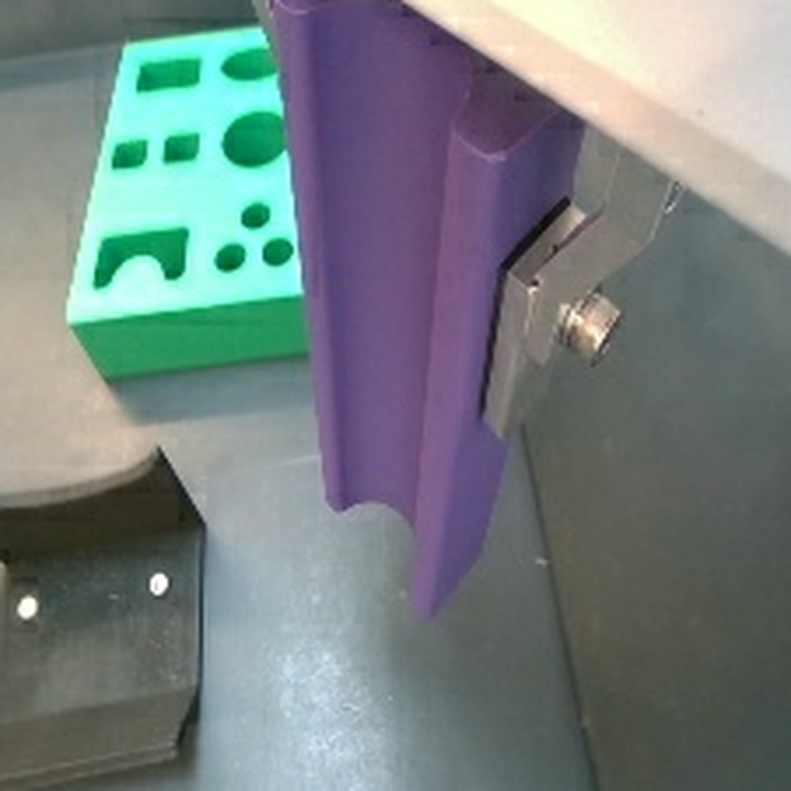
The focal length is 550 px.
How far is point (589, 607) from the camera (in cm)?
29.4
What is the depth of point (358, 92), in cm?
11.8
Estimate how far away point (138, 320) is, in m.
0.349
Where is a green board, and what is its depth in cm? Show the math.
Pixel: (190, 236)
Edge pixels: (156, 42), (192, 366)
Size in pixels = sqrt((192 - 156)^2 + (366 - 42)^2) = 326 px
True size: about 23.7 cm
Depth = focal length * true size / size in pixels = 550 * 23.7 / 326 = 40.0 cm
